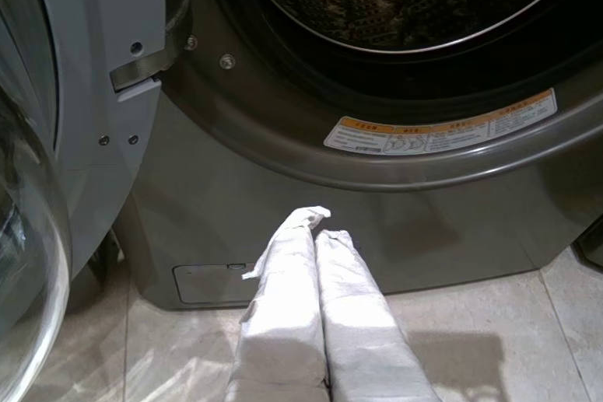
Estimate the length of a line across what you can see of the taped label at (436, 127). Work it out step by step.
Actual span ~ 24.5 cm
Edge pixels: (324, 143), (556, 112)
Apparent span = sqrt((556 - 324)**2 + (143 - 112)**2) = 234 px
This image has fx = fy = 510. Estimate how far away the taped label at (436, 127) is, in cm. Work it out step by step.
Distance from the camera = focal length * actual span / apparent span = 510 * 24.5 / 234 = 53.4 cm
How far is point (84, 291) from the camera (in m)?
0.718
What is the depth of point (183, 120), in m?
0.425
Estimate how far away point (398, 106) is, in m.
0.490
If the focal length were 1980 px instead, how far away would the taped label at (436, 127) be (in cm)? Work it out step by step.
Distance from the camera = focal length * actual span / apparent span = 1980 * 24.5 / 234 = 207.3 cm
